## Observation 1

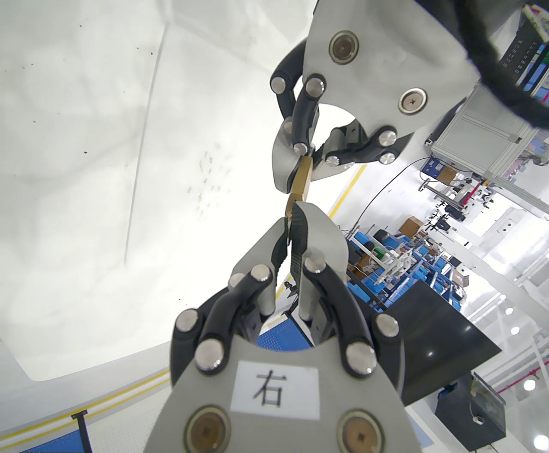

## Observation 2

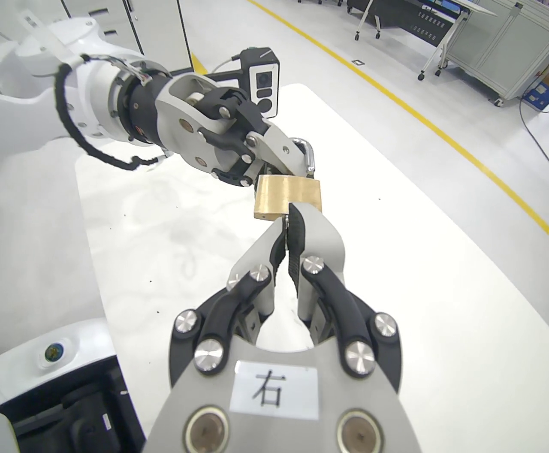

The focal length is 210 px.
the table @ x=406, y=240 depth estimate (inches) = 14.6
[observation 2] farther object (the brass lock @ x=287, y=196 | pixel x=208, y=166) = pixel x=208, y=166
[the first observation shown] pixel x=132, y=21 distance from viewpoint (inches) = 5.6
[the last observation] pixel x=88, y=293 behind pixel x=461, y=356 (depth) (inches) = 29.3
